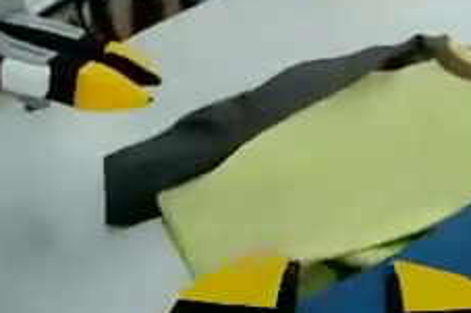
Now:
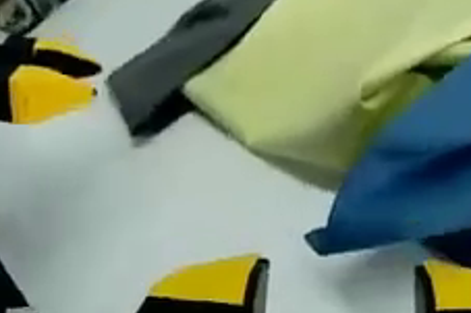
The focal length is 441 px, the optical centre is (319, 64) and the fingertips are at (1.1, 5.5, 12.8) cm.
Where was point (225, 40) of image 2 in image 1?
[204, 161]
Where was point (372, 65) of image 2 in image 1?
[306, 243]
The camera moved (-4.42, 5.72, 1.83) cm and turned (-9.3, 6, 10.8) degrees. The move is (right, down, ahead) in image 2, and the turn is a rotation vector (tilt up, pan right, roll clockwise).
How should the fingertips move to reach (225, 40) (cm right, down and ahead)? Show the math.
In image 1: (204, 161)
Lens distortion: too large to triangulate
Depth ≈ 29.9 cm
Right of the camera = (x - centre x) × depth / focal length = (225 - 319) × 29.9 / 441 = -6.4 cm
Down from the camera = (y - centre y) × depth / focal length = (40 - 64) × 29.9 / 441 = -1.6 cm
Offset = (right, down, depth) - fingertips = (-6.4, -1.6, 29.9) - (1.1, 5.5, 12.8) = (-7.5, -7.1, 17.1) cm
If I closed now, would that point be between the fingertips? no
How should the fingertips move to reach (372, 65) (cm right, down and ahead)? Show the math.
In image 1: (306, 243)
Lens distortion: too large to triangulate
Depth ≈ 17.7 cm
Right of the camera = (x - centre x) × depth / focal length = (372 - 319) × 17.7 / 441 = 2.1 cm
Down from the camera = (y - centre y) × depth / focal length = (65 - 64) × 17.7 / 441 = 0.0 cm
Offset = (right, down, depth) - fingertips = (2.1, 0.0, 17.7) - (1.1, 5.5, 12.8) = (1.0, -5.5, 4.9) cm
If I closed now, would that point be between the fingertips? no
